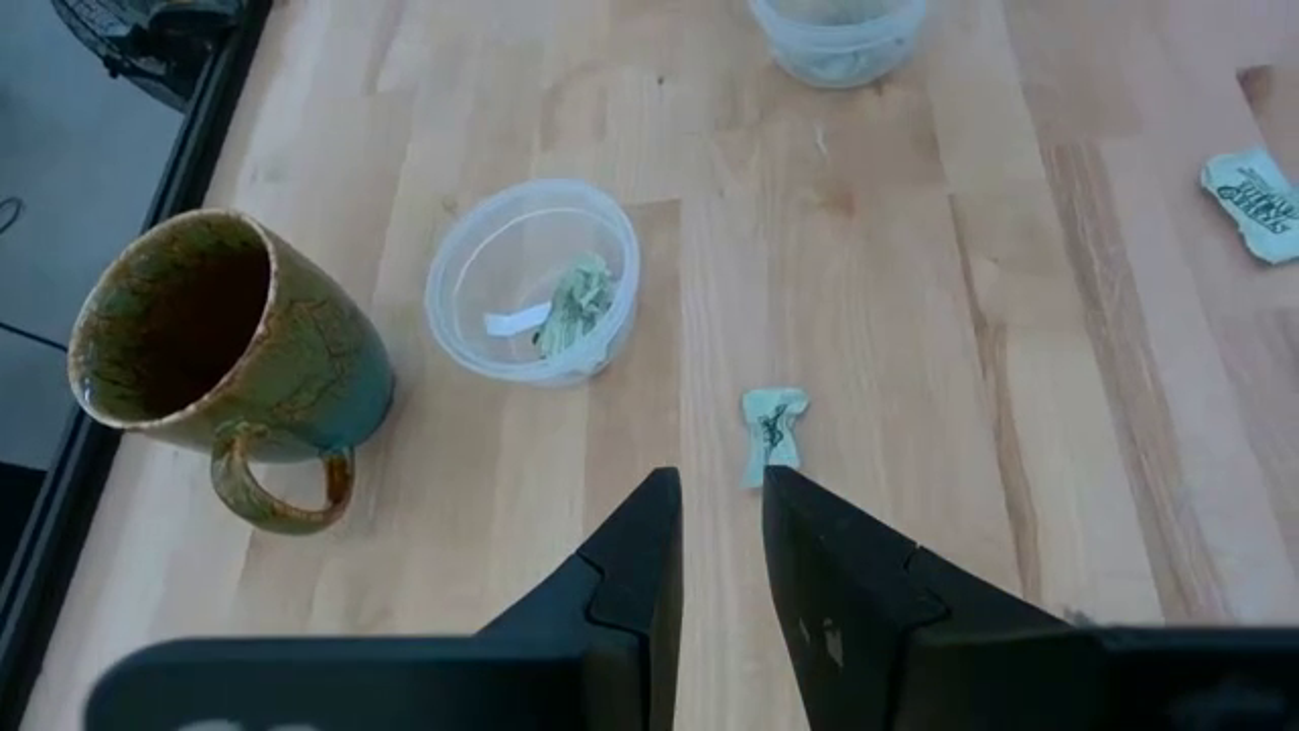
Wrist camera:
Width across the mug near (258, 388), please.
about 4 inches
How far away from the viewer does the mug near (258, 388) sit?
about 10 inches
